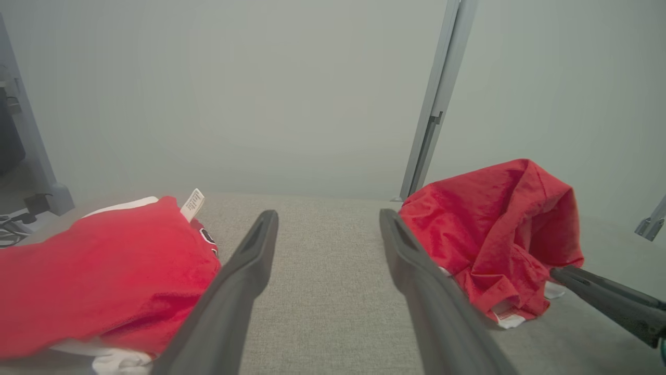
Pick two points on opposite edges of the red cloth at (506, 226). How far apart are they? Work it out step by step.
Real span ≈ 13.5 cm
Opposite edges: (453, 275), (559, 180)
Span in pixels = √((559 - 453)² + (275 - 180)²) = 142 px
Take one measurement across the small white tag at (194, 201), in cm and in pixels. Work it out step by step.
Real span ≈ 3.0 cm
Opposite edges: (184, 216), (201, 193)
Span in pixels = √((201 - 184)² + (216 - 193)²) = 29 px
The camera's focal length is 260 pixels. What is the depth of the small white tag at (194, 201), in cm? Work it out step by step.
Depth = focal length · real span / span in pixels = 260 · 3.0 / 29 = 26.9 cm
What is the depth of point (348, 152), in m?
0.692
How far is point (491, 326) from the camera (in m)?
0.235
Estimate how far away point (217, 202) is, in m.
0.392
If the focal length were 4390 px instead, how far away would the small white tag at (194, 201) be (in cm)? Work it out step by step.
Depth = focal length · real span / span in pixels = 4390 · 3.0 / 29 = 454.1 cm
